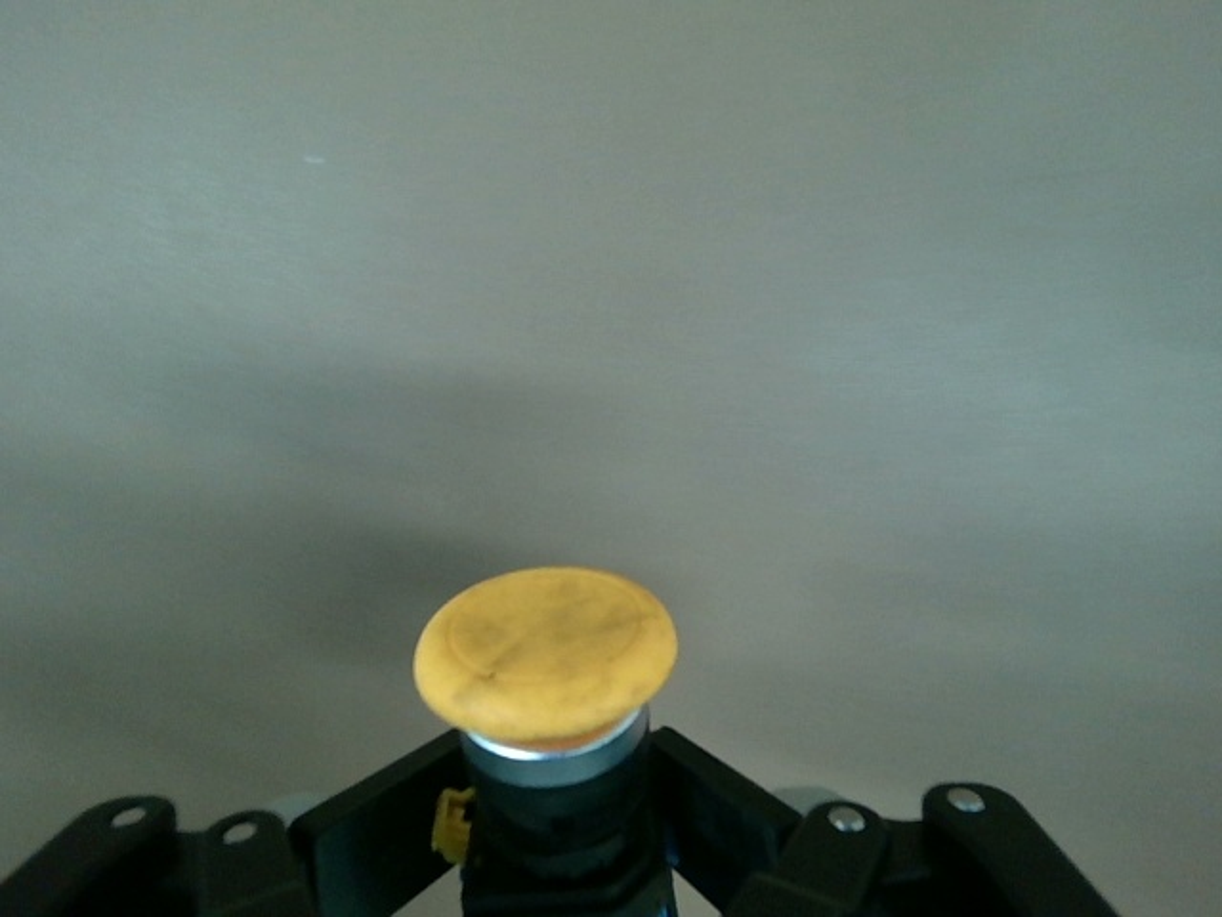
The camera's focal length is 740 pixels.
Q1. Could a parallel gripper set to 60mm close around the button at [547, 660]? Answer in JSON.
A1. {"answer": true}

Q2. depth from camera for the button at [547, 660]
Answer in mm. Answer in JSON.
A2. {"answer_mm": 113}

